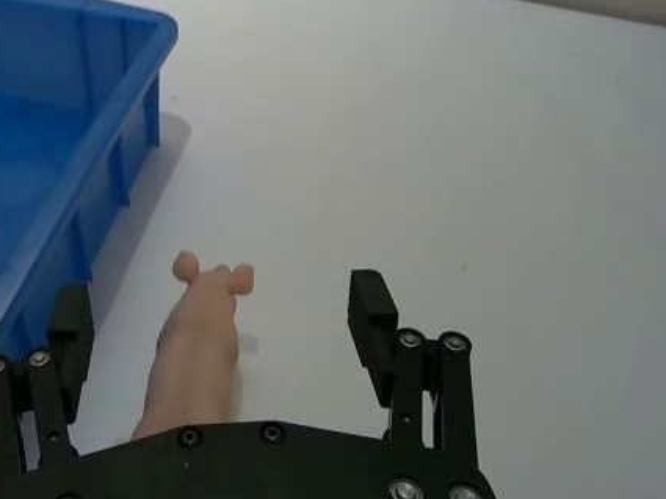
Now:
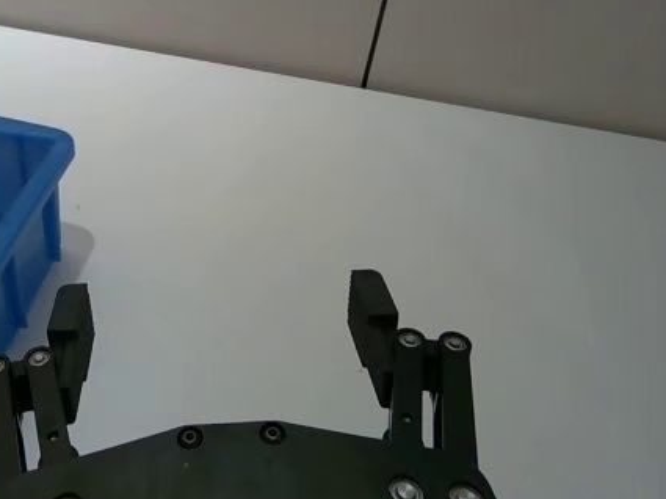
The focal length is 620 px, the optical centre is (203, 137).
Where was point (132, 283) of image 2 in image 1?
[230, 173]
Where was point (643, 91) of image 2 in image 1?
out of view
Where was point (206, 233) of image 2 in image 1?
[303, 128]
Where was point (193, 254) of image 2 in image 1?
[290, 149]
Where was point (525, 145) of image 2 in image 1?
[650, 54]
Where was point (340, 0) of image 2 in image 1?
out of view
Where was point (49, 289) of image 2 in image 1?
[148, 174]
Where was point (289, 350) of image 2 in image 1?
[388, 245]
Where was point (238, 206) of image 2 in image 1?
[336, 104]
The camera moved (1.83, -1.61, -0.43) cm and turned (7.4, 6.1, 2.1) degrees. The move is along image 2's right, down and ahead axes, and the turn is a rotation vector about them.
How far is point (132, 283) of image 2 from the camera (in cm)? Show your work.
Match in image 1: (230, 173)
Lens distortion: small
With the camera's turn undone = (230, 173) rotated by (-7.4, -6.1, -2.1) degrees = (167, 255)
Shift in x = 167 − 132 = 35 px
Pixels from centre = 167 − 203 = -36 px
Depth = (focal length × move right − pixels from centre × move ahead) ÷ shift = (620 × 1.83 − (-36) × (-0.43)) ÷ 35 = (1134.6 − 15.48) ÷ 35 = 1119.12 ÷ 35 = 32.0 cm
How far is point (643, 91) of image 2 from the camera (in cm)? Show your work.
Match in image 1: out of view, so can't triangulate
Depth ≈ 47.1 cm
